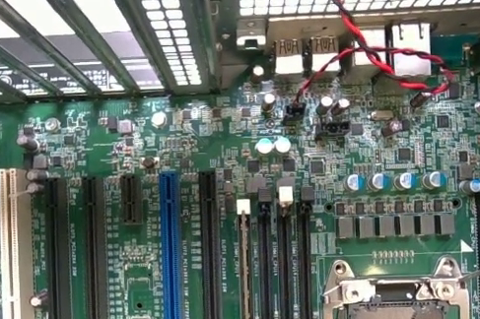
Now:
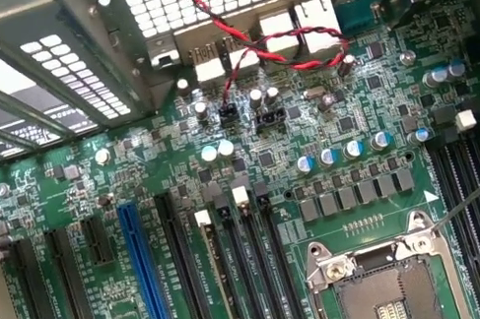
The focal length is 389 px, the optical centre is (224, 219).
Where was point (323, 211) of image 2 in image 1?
[359, 232]
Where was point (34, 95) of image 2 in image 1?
[121, 40]
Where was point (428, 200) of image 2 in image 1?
[462, 250]
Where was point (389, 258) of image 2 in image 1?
[409, 296]
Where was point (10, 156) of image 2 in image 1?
[69, 93]
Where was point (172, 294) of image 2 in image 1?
[189, 272]
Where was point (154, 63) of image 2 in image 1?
[239, 43]
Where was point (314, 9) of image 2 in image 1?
[411, 34]
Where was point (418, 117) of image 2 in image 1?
[475, 167]
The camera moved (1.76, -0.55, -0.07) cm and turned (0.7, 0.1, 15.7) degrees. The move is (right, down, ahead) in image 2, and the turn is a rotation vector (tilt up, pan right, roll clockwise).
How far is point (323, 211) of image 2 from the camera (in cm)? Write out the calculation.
Match in image 1: (359, 232)
Lens distortion: small
Without the rotation = (359, 232) rotated by (-0.7, -0.1, -15.7) degrees = (357, 200)
Parallax in x = 357 - 323 = 34 px
Pixels from centre = 357 - 224 = 133 px
Depth = (focal length * move right - pixels from centre * move ahead) / parallax = (389 * 1.76 - 133 * (-0.07)) / 34 = (684.64 - (-9.31)) / 34 = 693.95 / 34 = 20.4 cm
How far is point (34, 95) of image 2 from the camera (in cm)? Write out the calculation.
Match in image 1: (121, 40)
Lens distortion: small
Without the rotation = (121, 40) rotated by (-0.7, -0.1, -15.7) degrees = (77, 80)
Parallax in x = 77 - 34 = 43 px
Pixels from centre = 77 - 224 = -147 px
Depth = (focal length * move right - pixels from centre * move ahead) / parallax = (389 * 1.76 - (-147) * (-0.07)) / 43 = (684.64 - 10.29) / 43 = 674.35 / 43 = 15.7 cm
